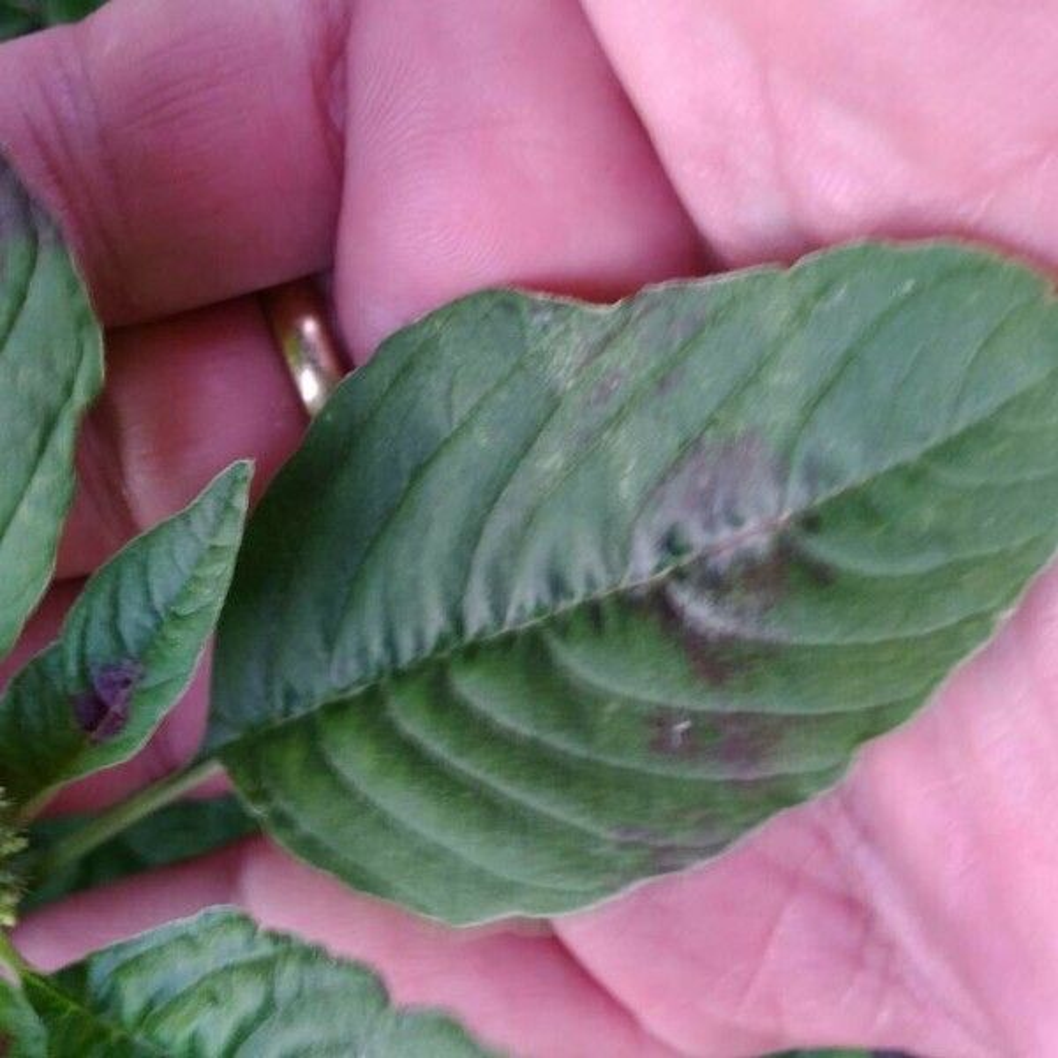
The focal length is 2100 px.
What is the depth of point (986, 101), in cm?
16.9
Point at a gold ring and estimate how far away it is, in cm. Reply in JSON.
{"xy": [305, 341], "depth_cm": 22.1}
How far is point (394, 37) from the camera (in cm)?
20.5
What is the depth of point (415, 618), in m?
0.169
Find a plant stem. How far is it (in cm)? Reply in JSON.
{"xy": [126, 815], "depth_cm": 18.0}
